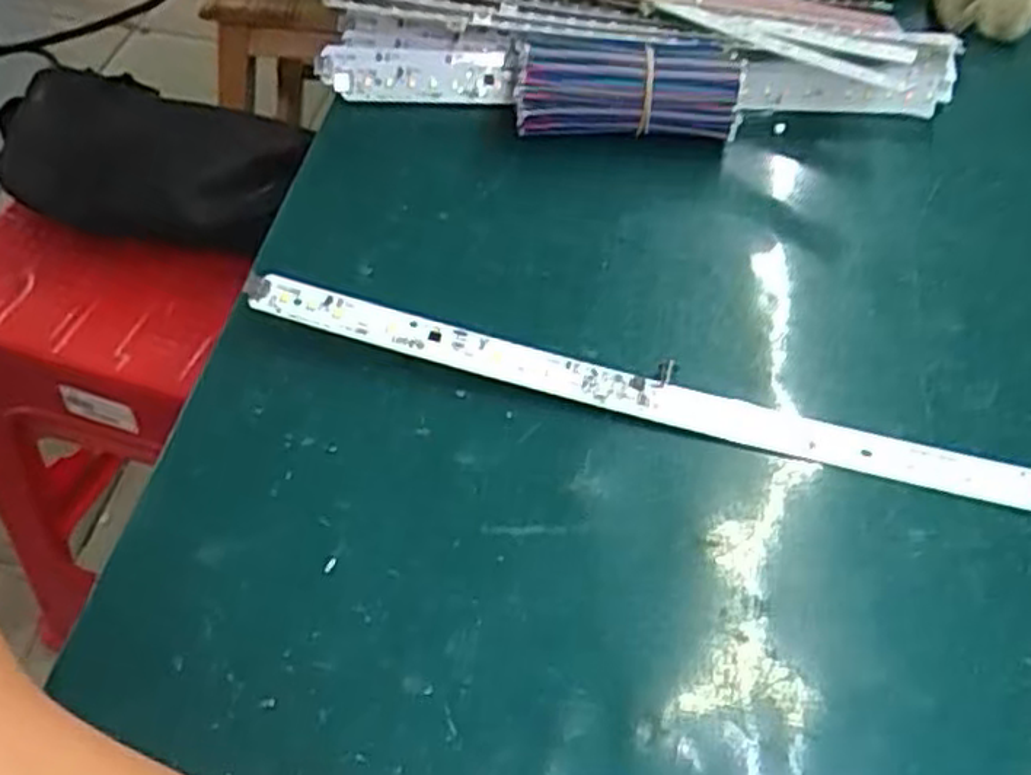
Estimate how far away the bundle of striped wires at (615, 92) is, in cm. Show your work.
Edge pixels: (513, 89), (739, 95)
Real size ≈ 10.3 cm
Size in pixels = sqrt((739 - 513)^2 + (95 - 89)^2) = 226 px
Focal length ≈ 930 px
Distance = focal length * real size / size in pixels = 930 * 10.3 / 226 = 42.4 cm
